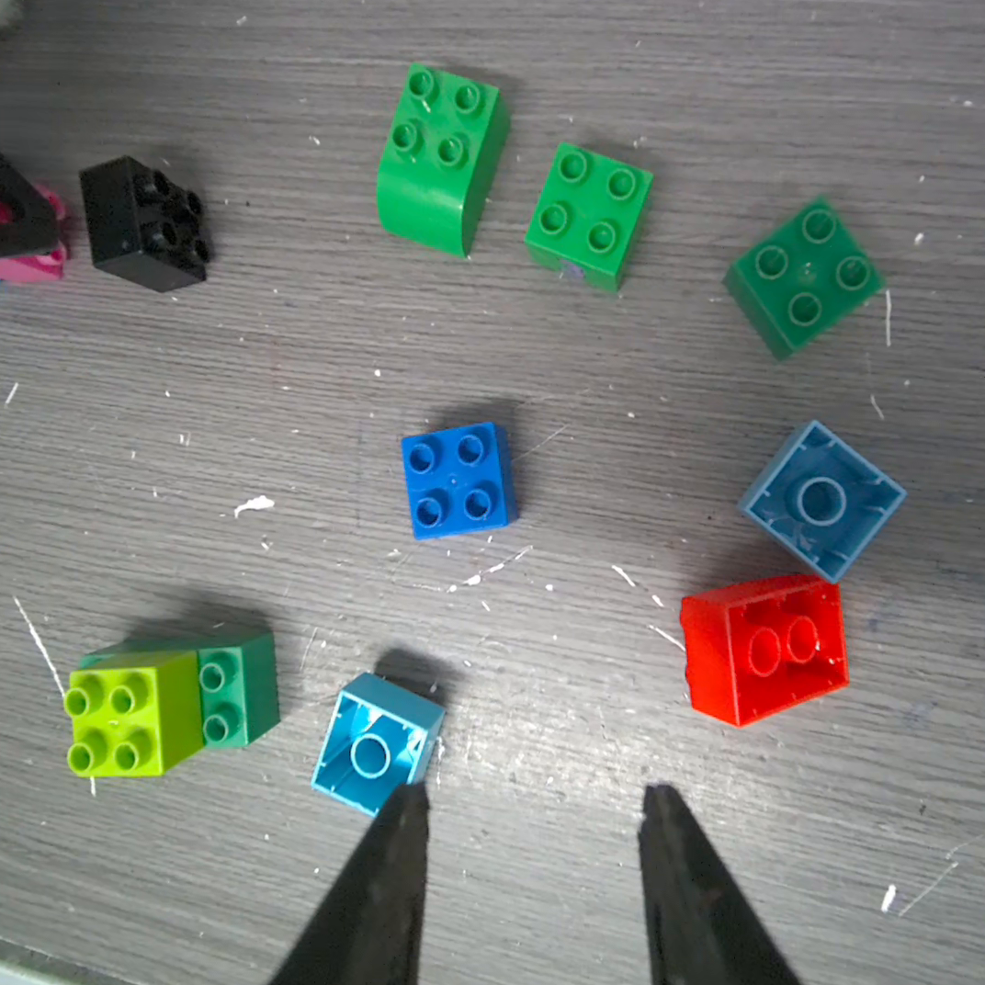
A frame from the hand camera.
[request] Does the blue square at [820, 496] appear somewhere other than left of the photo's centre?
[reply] Yes
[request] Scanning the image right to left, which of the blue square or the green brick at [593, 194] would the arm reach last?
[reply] The green brick
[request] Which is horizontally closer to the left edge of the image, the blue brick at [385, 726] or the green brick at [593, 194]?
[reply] The blue brick
